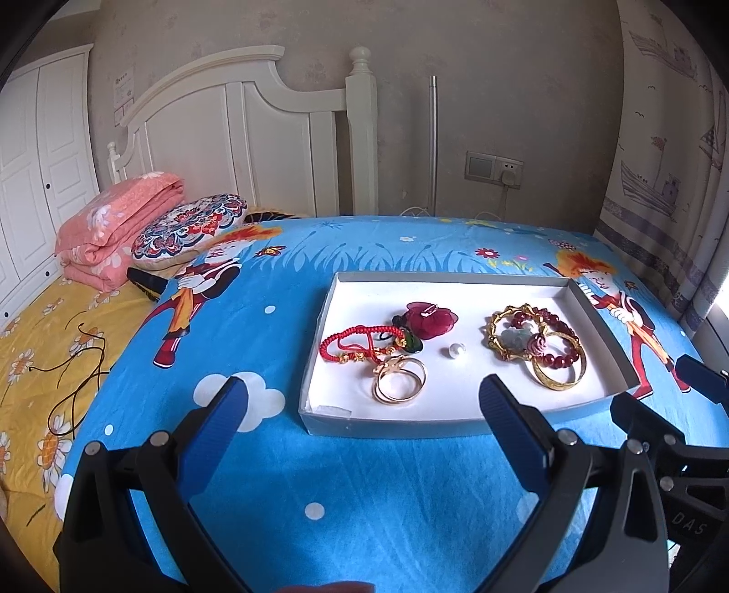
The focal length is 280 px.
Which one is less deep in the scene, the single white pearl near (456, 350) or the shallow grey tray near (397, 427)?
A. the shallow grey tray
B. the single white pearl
A
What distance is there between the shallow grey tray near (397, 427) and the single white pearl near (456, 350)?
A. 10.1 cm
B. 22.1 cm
A
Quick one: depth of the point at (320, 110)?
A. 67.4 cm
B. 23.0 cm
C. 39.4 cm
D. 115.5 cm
A
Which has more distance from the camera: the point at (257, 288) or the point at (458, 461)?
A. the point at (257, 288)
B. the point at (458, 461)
A
